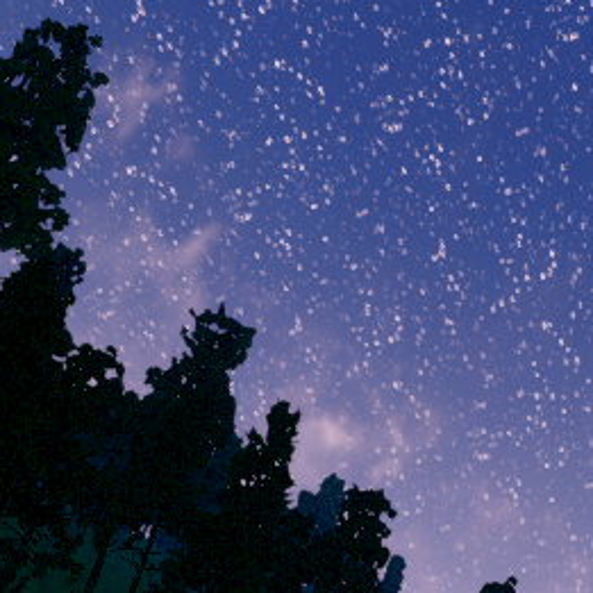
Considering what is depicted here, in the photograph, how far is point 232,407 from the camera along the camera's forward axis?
7604cm

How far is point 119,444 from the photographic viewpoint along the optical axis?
73.2 meters

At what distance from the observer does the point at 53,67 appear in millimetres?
79428

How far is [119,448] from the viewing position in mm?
73422

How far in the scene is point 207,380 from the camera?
74.8 metres
